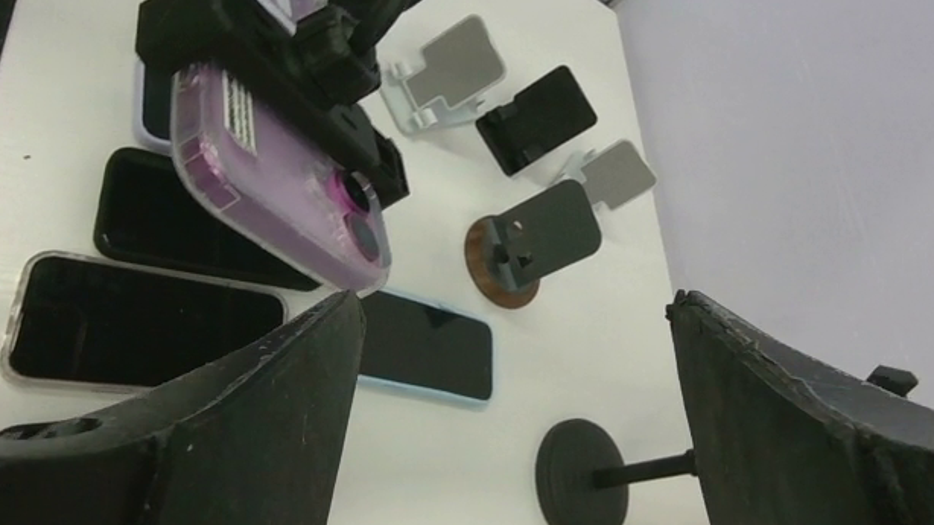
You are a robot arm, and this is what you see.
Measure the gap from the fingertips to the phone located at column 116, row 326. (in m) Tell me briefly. About 0.327m straight-line.
